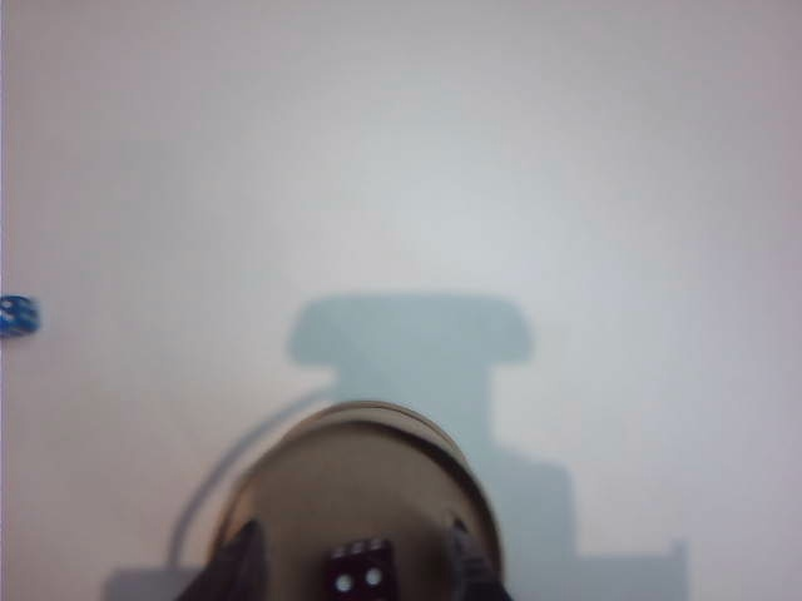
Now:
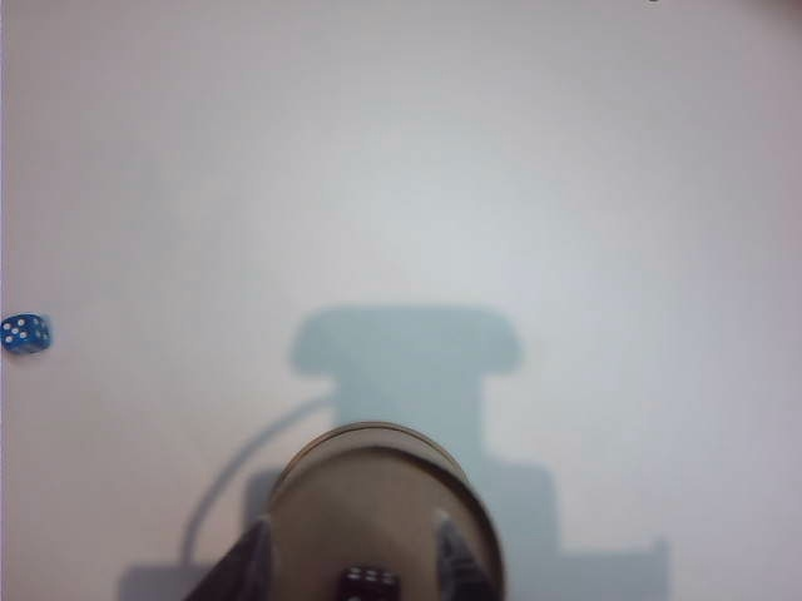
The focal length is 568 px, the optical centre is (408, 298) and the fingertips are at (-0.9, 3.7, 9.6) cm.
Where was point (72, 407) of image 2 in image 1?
[61, 395]
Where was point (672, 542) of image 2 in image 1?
[688, 544]
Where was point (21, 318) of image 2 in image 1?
[8, 300]
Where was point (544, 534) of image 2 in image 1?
[557, 533]
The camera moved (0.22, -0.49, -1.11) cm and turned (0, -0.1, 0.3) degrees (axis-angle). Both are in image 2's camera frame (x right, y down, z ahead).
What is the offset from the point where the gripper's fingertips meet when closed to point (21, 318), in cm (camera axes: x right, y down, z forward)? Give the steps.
Same point in image 1: (8, 300)
Lens distortion: small, but there's too little parallax to triangulate reliably
Estimated depth ≈ 20.4 cm
Right of the camera = (x - centre x) * depth / focal length = (21 - 408) * 20.4 / 568 = -13.9 cm
Down from the camera = (y - centre y) * depth / focal length = (318 - 298) * 20.4 / 568 = 0.7 cm
Offset = (right, down, depth) - fingertips = (-13.9, 0.7, 20.4) - (-0.9, 3.7, 9.6) = (-13.0, -3.0, 10.8) cm
Between the fingers? no
